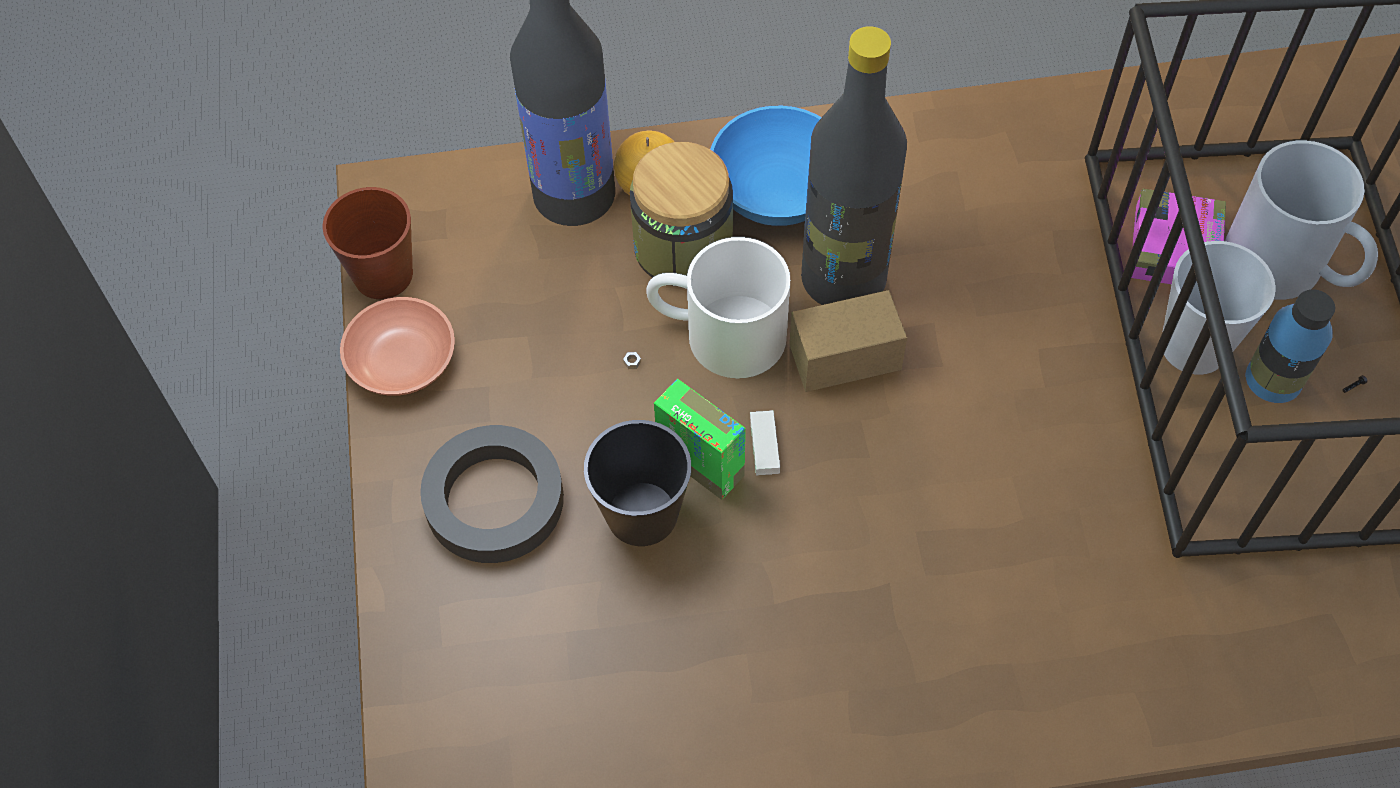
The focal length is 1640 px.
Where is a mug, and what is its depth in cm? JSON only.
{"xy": [1306, 195], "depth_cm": 143.5}
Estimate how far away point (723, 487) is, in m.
1.329
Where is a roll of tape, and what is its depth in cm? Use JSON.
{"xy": [473, 453], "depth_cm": 135.1}
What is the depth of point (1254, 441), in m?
1.143
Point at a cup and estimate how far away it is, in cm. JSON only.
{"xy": [638, 479], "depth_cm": 134.6}
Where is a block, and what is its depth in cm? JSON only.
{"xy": [764, 443], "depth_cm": 135.9}
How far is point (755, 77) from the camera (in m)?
2.362
